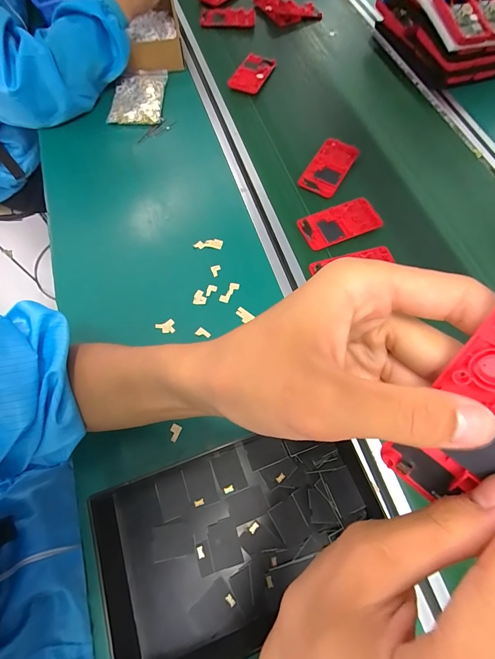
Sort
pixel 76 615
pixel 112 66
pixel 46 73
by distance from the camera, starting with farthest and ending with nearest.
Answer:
pixel 112 66, pixel 46 73, pixel 76 615

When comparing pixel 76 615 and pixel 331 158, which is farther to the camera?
pixel 331 158

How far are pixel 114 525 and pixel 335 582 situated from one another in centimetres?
28.4

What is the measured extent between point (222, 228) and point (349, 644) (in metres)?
1.13

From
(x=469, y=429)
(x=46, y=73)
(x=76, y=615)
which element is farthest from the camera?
(x=46, y=73)

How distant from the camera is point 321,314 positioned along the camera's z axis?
133 mm

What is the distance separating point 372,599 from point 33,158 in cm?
95.6

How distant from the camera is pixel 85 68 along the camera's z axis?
569 mm

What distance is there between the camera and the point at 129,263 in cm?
118.7

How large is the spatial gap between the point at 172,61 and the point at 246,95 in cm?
15.8

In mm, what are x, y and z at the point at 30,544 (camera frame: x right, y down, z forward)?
(-231, 229, 338)

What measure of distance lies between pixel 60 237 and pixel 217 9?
29.91 inches

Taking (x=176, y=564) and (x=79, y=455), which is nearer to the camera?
(x=176, y=564)

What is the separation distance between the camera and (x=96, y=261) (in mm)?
1151

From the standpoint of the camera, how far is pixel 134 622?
0.978 feet

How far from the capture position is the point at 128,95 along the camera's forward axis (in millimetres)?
608

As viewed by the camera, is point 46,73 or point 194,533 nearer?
point 194,533

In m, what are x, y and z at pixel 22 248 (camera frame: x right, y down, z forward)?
(-0.982, -0.353, 1.386)

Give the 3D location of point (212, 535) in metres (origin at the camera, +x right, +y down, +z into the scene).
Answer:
(-0.035, 0.209, 0.322)

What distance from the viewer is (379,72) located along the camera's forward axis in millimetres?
717

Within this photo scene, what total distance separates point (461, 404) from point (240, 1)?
3.633ft

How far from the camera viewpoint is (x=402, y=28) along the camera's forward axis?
0.67m

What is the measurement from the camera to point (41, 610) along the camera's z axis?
32.1cm
